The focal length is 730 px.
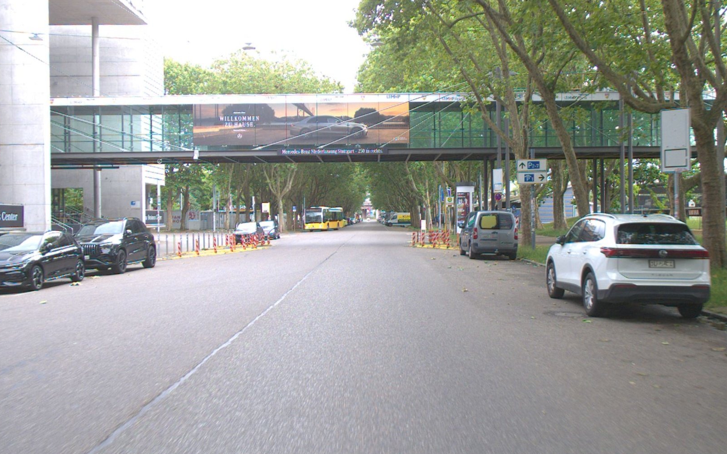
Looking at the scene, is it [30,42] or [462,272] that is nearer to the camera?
[462,272]

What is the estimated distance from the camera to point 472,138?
40.2m

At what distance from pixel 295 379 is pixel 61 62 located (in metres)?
48.2

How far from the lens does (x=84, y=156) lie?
40.1 metres

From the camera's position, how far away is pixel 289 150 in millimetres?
39855

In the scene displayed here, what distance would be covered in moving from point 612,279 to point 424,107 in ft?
97.7

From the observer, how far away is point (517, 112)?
3336 centimetres

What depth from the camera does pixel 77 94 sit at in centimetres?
4950

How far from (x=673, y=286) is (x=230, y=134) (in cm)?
3246

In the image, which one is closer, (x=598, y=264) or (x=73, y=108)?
(x=598, y=264)

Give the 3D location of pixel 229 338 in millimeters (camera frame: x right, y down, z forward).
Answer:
(-1753, 1394, 9649)

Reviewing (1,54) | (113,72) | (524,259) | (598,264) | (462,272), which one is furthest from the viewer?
(113,72)

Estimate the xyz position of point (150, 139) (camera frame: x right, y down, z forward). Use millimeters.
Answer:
(-11635, -4579, 40261)

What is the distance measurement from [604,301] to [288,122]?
3068 centimetres

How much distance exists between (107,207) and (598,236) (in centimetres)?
4342

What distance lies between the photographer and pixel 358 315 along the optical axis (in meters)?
11.6

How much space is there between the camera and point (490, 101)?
40.3 meters

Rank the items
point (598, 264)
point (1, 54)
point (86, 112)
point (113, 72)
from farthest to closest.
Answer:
point (113, 72) > point (86, 112) > point (1, 54) > point (598, 264)

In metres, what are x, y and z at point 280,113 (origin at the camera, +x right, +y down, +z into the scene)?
(-4.57, -5.99, 40.48)

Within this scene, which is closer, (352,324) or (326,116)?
(352,324)

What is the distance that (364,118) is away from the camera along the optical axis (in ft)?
133

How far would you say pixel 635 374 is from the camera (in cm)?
729

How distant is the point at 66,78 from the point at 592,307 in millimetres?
45733
